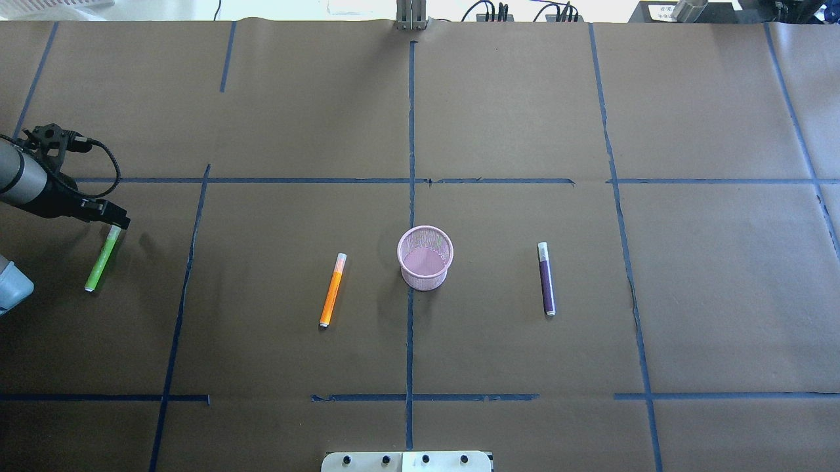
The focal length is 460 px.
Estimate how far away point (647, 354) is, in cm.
78.7
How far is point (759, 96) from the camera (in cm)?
97.9
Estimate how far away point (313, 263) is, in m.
0.837
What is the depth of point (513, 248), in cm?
85.5
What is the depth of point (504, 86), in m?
0.980
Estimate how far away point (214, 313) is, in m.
0.801
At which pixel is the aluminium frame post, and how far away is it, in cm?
(411, 14), 98.9 cm
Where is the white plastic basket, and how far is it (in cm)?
(26, 6), 112.9 cm
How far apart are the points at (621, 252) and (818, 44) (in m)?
0.712
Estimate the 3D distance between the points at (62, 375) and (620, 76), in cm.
119.5
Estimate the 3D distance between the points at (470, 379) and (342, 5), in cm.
97.7
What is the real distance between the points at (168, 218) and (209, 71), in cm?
34.5
